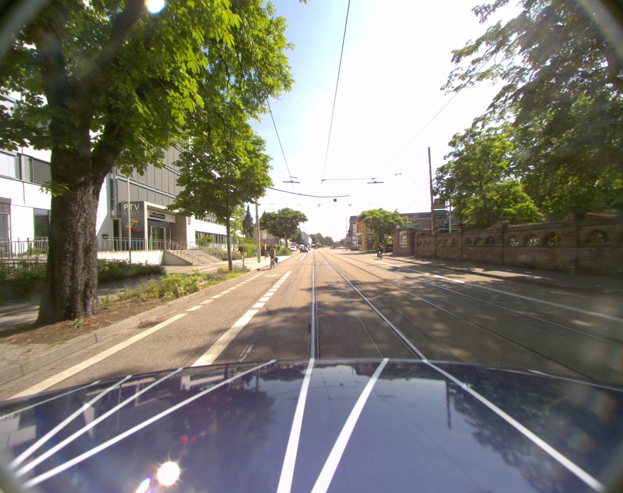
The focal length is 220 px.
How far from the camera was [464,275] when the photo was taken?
12.2 m

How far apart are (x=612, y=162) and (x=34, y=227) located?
3177 centimetres

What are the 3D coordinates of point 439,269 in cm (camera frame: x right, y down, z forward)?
(856, 137, 1474)

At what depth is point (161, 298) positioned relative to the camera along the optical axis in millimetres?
6884

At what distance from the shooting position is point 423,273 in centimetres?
1286

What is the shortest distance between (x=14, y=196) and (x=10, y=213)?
3.37ft

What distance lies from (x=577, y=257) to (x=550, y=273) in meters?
1.37

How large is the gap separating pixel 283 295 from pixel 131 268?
30.4ft

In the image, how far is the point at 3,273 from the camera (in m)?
7.21

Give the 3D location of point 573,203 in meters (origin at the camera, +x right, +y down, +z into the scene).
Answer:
(26.50, -4.63, 22.22)

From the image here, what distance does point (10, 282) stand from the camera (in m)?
6.49

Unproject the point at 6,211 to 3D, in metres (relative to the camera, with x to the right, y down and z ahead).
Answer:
(-16.80, -2.04, 11.99)

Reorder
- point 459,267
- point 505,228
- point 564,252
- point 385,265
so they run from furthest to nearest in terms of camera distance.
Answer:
point 385,265
point 459,267
point 505,228
point 564,252

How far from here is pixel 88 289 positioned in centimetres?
454

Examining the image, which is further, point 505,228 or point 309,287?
point 505,228

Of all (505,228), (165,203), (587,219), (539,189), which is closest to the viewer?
(587,219)

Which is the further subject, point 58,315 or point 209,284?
point 209,284

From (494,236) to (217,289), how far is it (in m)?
15.8

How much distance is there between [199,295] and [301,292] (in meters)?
3.56

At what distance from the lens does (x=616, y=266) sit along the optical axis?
7978 mm

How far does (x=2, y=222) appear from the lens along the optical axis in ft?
38.8

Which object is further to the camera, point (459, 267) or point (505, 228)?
point (459, 267)

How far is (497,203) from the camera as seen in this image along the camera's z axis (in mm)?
17816
